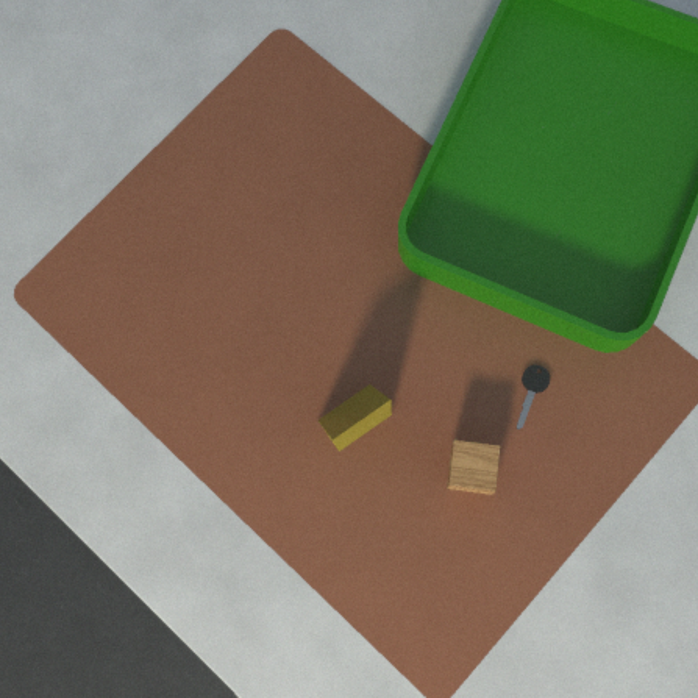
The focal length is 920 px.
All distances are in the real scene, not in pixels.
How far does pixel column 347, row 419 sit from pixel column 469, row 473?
Approx. 105 millimetres
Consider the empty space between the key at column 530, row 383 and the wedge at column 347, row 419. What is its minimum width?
Approx. 104 millimetres
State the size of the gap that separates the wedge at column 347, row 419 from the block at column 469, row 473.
Approx. 56 millimetres
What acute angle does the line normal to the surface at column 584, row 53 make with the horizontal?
Approx. 90°
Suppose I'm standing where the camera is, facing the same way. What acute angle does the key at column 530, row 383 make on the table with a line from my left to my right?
Approx. 77°
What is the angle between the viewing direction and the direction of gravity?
Approx. 13°
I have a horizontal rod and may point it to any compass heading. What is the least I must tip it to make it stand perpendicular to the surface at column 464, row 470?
Approx. 90°
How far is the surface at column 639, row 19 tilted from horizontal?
Approx. 90°
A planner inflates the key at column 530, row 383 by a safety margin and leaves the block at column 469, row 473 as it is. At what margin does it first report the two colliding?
Approx. 25 millimetres
